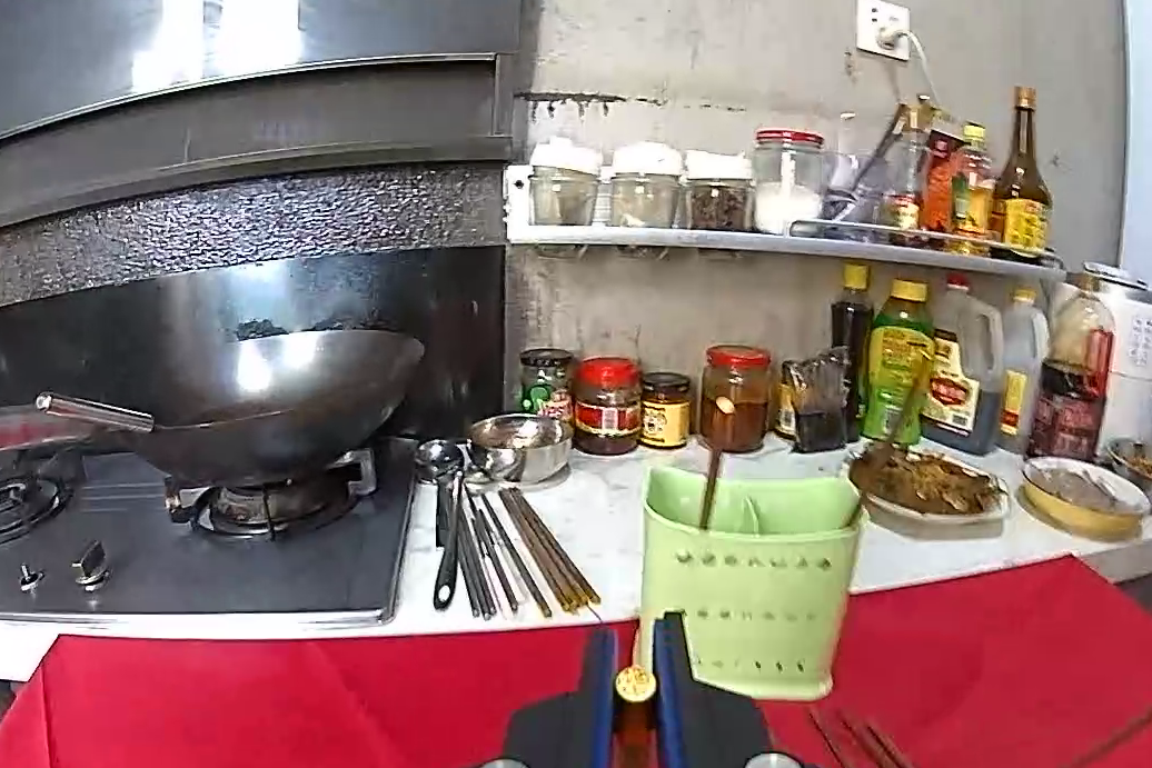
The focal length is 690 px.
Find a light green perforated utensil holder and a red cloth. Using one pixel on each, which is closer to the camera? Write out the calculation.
Light green perforated utensil holder: pixel (760, 586), depth ≈ 42.0 cm
Red cloth: pixel (160, 751), depth ≈ 34.7 cm
Comparison: 34.7 < 42.0
Answer: red cloth
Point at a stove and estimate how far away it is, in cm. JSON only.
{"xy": [68, 536], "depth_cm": 57.0}
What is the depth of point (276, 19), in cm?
59.0
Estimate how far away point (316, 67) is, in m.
0.628
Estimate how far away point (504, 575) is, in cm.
58.4
